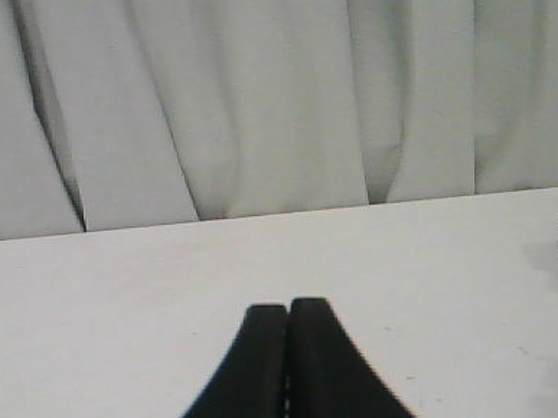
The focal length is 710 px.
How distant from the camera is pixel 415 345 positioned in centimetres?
49.7

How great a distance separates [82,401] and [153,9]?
13.13 inches

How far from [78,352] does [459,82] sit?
1.285 ft

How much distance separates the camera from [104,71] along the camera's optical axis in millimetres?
645

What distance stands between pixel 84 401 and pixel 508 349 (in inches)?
11.35

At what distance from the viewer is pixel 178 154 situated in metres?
0.692

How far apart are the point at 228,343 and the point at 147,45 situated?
0.284m

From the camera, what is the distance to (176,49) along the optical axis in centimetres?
63.7

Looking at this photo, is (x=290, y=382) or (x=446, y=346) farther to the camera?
(x=446, y=346)

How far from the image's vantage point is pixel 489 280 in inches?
22.06

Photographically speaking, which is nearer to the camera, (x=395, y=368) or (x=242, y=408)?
(x=242, y=408)

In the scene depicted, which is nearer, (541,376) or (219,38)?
(541,376)

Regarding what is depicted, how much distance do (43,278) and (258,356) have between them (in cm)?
59.3

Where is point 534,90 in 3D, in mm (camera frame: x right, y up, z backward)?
(233, 108, -636)

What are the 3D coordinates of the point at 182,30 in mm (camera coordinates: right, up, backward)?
(-86, 158, -628)

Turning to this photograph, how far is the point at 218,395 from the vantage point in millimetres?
90

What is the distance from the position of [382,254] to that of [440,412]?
0.668 feet

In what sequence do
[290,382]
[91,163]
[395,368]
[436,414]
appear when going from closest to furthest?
1. [290,382]
2. [436,414]
3. [395,368]
4. [91,163]

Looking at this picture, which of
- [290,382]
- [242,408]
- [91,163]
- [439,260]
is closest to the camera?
[242,408]

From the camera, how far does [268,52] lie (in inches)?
24.40

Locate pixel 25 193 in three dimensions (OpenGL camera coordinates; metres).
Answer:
(-0.251, 0.015, -0.713)

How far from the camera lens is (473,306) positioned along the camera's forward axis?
531mm

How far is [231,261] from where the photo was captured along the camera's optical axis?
0.642 metres
